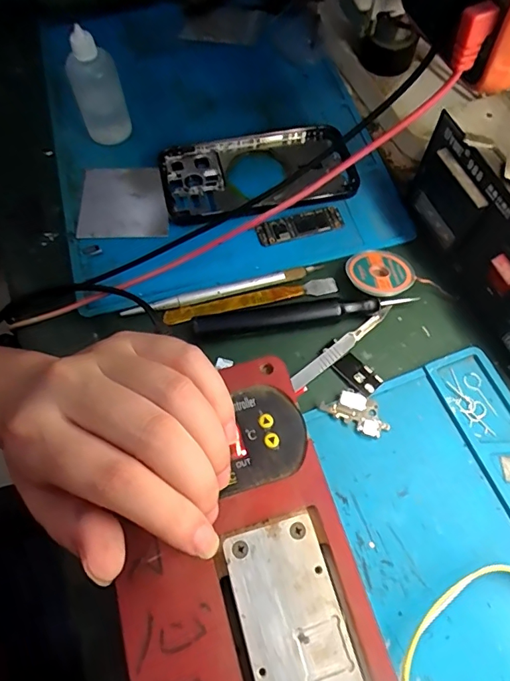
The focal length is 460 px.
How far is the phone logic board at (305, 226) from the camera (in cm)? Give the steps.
Edges: (257, 236), (341, 215)
Real size parallel to the image plane ≈ 6.3 cm
Size in the image = sqrt((341 - 257)^2 + (236 - 215)^2) = 87 px
Depth = focal length * real size / size in the image = 460 * 6.3 / 87 = 33.3 cm
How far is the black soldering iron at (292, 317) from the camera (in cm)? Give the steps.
Edges: (192, 332), (420, 299)
Real size parallel to the image plane ≈ 15.1 cm
Size in the image = sqrt((420 - 192)^2 + (332 - 299)^2) = 230 px
Depth = focal length * real size / size in the image = 460 * 15.1 / 230 = 30.2 cm
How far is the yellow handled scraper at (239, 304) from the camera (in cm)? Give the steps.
Edges: (162, 317), (337, 284)
Real size parallel to the image plane ≈ 12.2 cm
Size in the image = sqrt((337 - 162)^2 + (317 - 284)^2) = 178 px
Depth = focal length * real size / size in the image = 460 * 12.2 / 178 = 31.5 cm
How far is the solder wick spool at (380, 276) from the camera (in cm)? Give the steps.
Edges: (345, 273), (415, 273)
Real size parallel to the image plane ≈ 4.8 cm
Size in the image = 415 - 345 = 70 px
Depth = focal length * real size / size in the image = 460 * 4.8 / 70 = 31.5 cm
